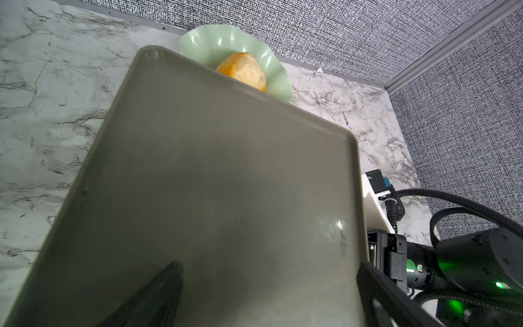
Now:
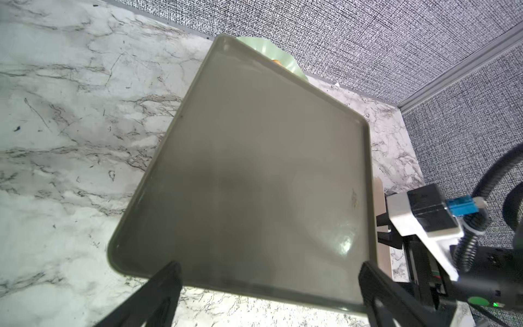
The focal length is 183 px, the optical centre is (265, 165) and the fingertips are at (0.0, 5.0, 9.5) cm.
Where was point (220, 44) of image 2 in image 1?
[146, 56]
